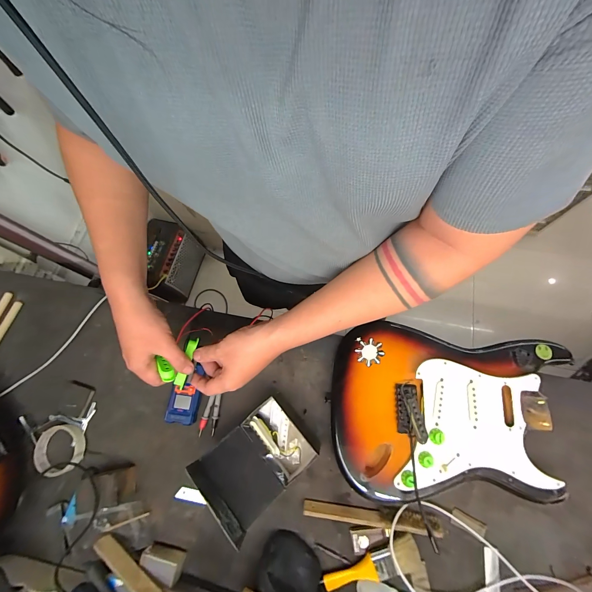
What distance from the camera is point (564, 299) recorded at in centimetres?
170.6

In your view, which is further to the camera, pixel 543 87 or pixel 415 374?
pixel 415 374

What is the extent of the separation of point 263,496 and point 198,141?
1.659 feet

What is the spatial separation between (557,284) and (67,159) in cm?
253.0

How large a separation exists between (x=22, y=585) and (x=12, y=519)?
0.106 metres

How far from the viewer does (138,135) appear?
236mm

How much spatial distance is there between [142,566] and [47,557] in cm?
19.6

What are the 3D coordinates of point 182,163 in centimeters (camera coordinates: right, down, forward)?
(-10.7, -12.4, 25.9)

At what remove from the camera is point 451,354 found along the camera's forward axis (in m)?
0.520

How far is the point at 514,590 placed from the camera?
1.467ft

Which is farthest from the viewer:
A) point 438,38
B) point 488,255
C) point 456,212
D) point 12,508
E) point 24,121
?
point 24,121

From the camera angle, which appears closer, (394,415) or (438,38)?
(438,38)

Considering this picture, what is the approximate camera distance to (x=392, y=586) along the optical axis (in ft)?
1.476

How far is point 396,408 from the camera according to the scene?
1.645 ft

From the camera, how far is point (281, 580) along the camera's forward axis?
426mm

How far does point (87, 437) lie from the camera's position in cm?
53.8

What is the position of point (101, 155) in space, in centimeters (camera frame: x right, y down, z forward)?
(-25.2, -18.1, 35.7)

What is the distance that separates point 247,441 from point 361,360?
255mm

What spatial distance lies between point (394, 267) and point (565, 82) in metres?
0.189

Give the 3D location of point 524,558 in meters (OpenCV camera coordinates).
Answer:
(0.384, 0.440, 0.463)

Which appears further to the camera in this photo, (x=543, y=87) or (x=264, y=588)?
(x=264, y=588)

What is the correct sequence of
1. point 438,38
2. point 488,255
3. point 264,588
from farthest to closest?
point 264,588
point 488,255
point 438,38

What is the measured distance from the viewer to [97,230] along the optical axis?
0.365 m
